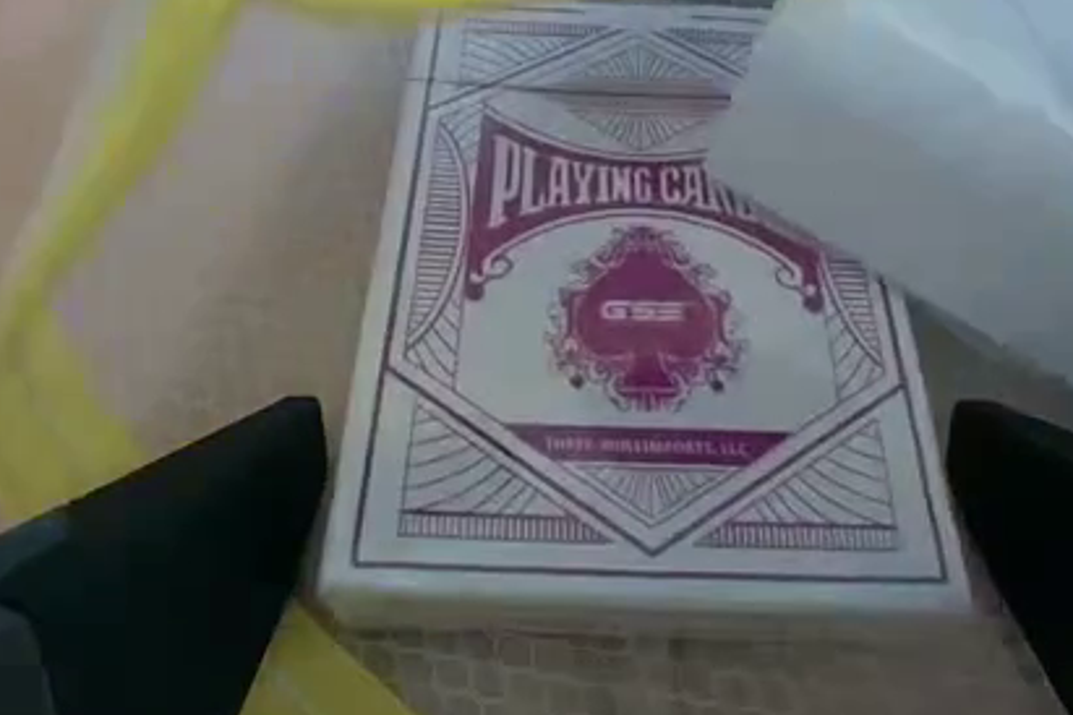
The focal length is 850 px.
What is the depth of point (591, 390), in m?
0.11
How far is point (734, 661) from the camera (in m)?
0.10
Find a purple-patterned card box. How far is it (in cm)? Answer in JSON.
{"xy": [640, 455], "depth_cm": 10.3}
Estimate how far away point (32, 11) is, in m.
0.15
